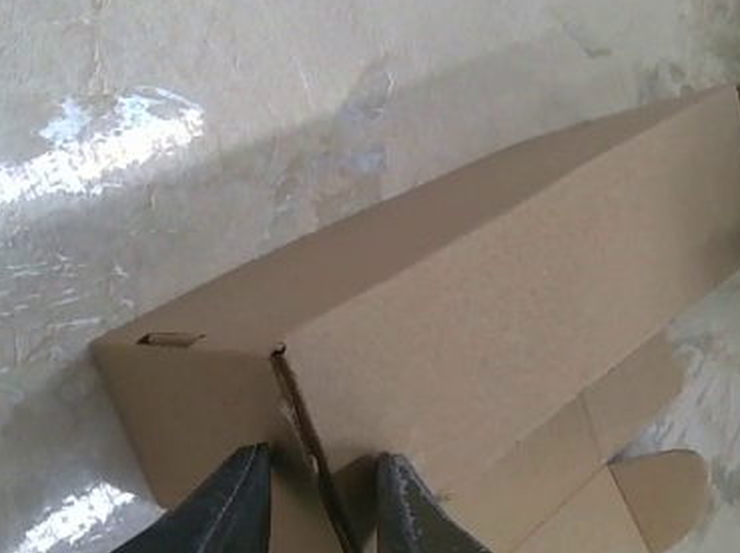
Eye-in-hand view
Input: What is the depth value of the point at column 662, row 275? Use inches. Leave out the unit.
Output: 8.1
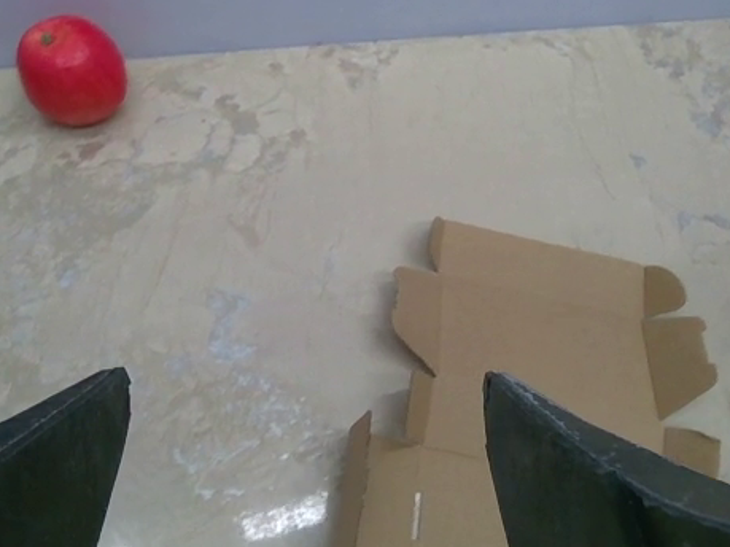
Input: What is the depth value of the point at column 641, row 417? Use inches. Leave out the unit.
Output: 18.6
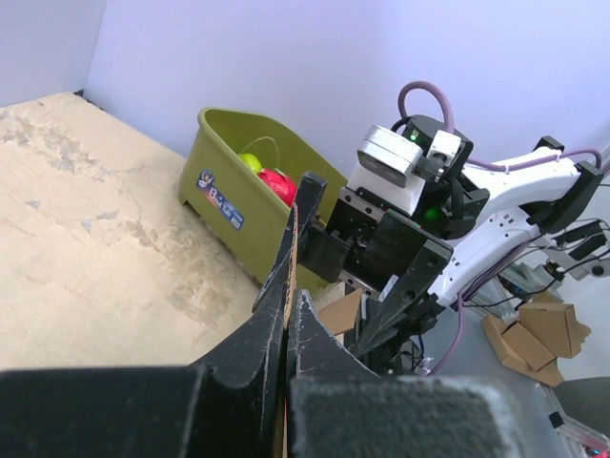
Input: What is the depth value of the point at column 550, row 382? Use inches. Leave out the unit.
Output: 37.0
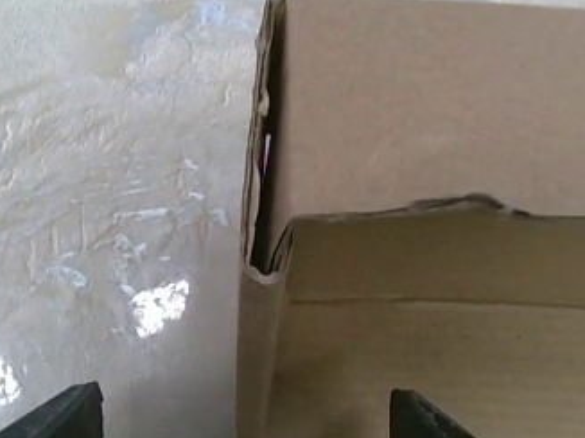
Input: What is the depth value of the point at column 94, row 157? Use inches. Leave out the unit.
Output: 7.2
